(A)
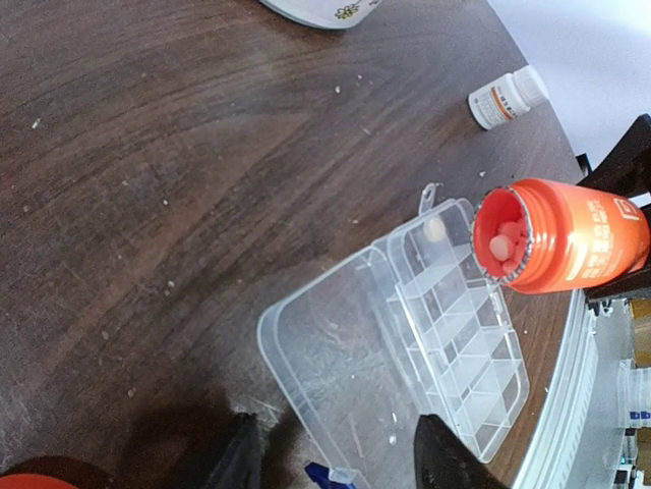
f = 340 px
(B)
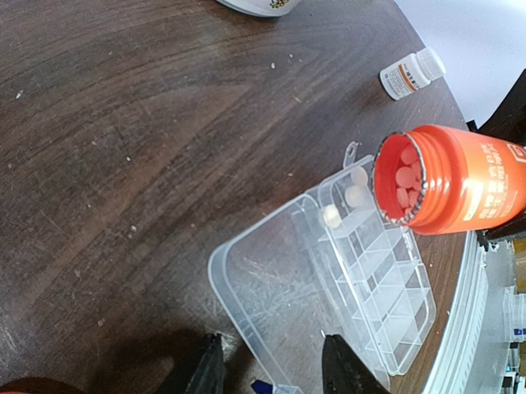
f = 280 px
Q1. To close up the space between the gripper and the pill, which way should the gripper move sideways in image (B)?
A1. Right.

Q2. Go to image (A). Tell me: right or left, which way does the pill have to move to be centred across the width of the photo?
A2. Left.

